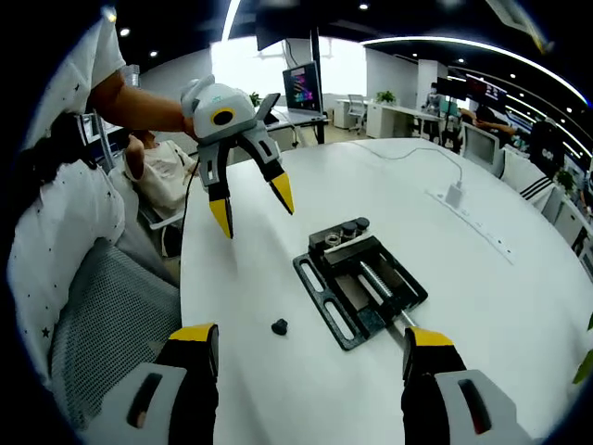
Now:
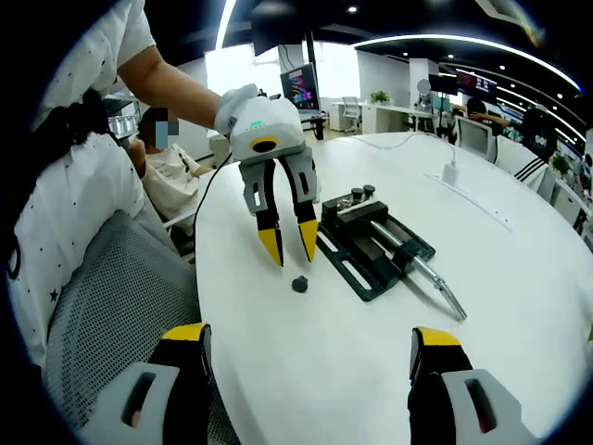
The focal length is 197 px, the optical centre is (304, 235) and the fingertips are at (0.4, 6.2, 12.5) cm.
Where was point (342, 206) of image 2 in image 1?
[330, 242]
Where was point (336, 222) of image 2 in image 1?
[323, 259]
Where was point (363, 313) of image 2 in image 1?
[342, 362]
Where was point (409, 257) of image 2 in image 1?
[396, 311]
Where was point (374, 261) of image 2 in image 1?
[359, 311]
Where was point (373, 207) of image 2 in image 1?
[365, 244]
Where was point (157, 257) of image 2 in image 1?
[141, 283]
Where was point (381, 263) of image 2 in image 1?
[365, 314]
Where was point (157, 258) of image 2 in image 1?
[141, 284]
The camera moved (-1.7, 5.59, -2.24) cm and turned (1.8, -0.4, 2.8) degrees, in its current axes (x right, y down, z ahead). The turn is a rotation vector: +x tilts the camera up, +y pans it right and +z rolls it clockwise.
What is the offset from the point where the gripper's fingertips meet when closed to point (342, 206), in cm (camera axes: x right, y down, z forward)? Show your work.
In image 1: (330, 242)
Lens distortion: small
Corrected for the turn = (330, 242) rotated by (-1.8, 0.4, -2.8) degrees = (332, 247)
Parallax in y = 247 − 206 = 41 px
Pixels from centre = 247 − 235 = 12 px
Depth = (focal length × move down − pixels from centre × move ahead) / parallax = (197 × 5.59 − 12 × (-2.24)) / 41 = (1101.23 − (-26.88)) / 41 = 1128.11 / 41 = 27.5 cm
Right of the camera = (x − centre x) × depth / focal length = (342 − 304) × 27.5 / 197 = 5.3 cm
Down from the camera = (y − centre y) × depth / focal length = (206 − 235) × 27.5 / 197 = -4.0 cm
From the fingertips = (right, down, depth) − fingertips = (5.3, -4.0, 27.5) − (0.4, 6.2, 12.5) = (4.9, -10.2, 15.0) cm
Between the fingers? no
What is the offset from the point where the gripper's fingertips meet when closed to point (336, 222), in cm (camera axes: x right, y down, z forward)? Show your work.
In image 1: (323, 259)
Lens distortion: small
Corrected for the turn = (323, 259) rotated by (-1.8, 0.4, -2.8) degrees = (326, 264)
Parallax in y = 264 − 222 = 42 px
Pixels from centre = 264 − 235 = 29 px
Depth = (focal length × move down − pixels from centre × move ahead) / parallax = (197 × 5.59 − 29 × (-2.24)) / 42 = (1101.23 − (-64.96)) / 42 = 1166.19 / 42 = 27.8 cm
Right of the camera = (x − centre x) × depth / focal length = (336 − 304) × 27.8 / 197 = 4.5 cm
Down from the camera = (y − centre y) × depth / focal length = (222 − 235) × 27.8 / 197 = -1.8 cm
From the fingertips = (right, down, depth) − fingertips = (4.5, -1.8, 27.8) − (0.4, 6.2, 12.5) = (4.1, -8.0, 15.3) cm
Between the fingers? no
